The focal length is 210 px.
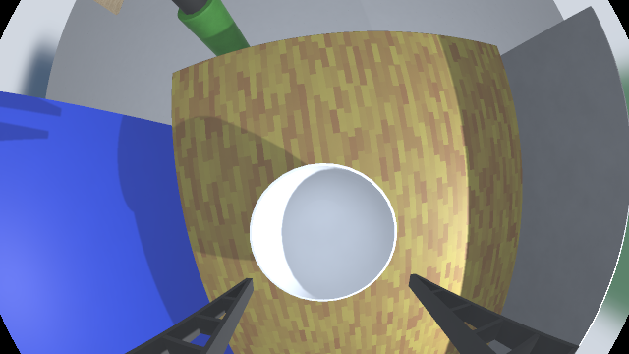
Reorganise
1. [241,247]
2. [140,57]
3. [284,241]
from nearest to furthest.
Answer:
[284,241] → [241,247] → [140,57]

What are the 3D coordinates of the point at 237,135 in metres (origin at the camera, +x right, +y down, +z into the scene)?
(-0.118, -0.064, 0.307)

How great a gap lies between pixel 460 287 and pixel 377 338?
7.62 inches

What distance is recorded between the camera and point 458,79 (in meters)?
0.290

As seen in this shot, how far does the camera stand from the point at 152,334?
35.4 cm

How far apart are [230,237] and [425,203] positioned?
0.317 m

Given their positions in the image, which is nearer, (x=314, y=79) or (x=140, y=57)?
(x=314, y=79)

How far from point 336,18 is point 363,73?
1280 mm

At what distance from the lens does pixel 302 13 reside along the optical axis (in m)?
1.178

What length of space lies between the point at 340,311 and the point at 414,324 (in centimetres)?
16.3

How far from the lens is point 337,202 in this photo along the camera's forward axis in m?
0.305

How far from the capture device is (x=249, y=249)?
12.56 inches

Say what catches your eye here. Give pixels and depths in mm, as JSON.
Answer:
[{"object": "bowl", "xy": [322, 232], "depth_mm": 309}]

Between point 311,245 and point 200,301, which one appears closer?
point 311,245

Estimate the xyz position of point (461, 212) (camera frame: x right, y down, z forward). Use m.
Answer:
(0.254, 0.062, 0.305)

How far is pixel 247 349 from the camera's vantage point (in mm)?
337

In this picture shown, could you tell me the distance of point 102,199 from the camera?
1.074ft

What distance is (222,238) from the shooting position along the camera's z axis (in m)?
0.319
